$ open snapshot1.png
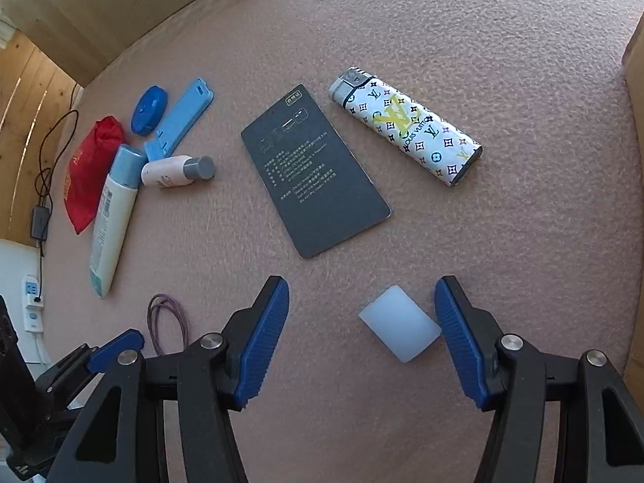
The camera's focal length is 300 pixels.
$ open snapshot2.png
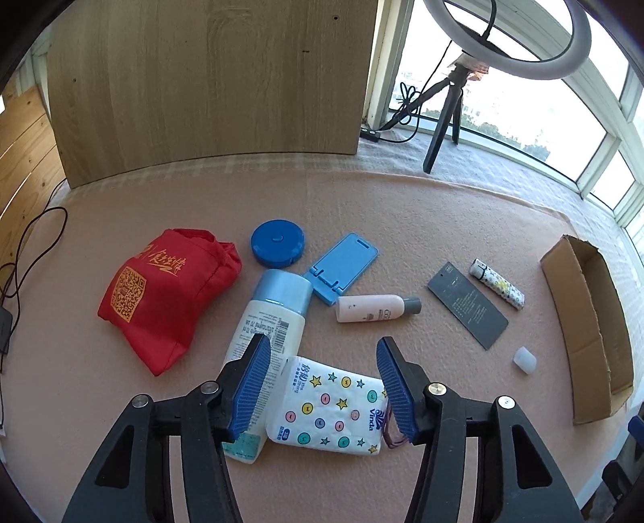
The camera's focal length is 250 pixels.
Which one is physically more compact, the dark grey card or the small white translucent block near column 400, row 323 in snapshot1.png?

The small white translucent block

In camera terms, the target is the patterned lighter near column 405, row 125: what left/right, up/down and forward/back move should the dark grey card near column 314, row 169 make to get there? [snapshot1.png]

Right by 44 mm, up by 18 mm and back by 22 mm

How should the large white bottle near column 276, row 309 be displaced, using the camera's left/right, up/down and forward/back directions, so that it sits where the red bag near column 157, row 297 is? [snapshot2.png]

Left by 86 mm, up by 8 mm and back by 21 mm

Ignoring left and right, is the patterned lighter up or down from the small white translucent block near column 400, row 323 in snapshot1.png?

Up

